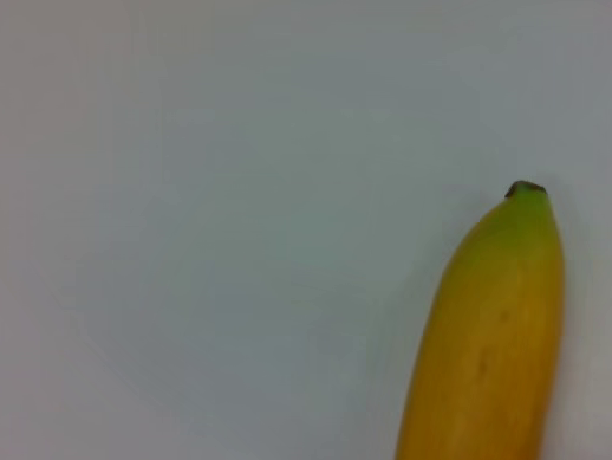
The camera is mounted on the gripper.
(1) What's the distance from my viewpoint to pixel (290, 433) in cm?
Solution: 21.1
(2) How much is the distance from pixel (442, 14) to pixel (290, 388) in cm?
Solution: 13.0
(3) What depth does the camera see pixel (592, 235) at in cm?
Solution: 20.2
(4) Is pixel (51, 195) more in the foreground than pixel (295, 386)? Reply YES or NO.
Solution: NO
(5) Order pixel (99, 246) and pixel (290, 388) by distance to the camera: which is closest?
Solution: pixel (290, 388)
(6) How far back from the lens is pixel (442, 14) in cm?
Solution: 24.0
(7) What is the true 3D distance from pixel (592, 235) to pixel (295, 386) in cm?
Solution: 9.4
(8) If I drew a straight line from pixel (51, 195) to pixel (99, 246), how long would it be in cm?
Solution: 3.3
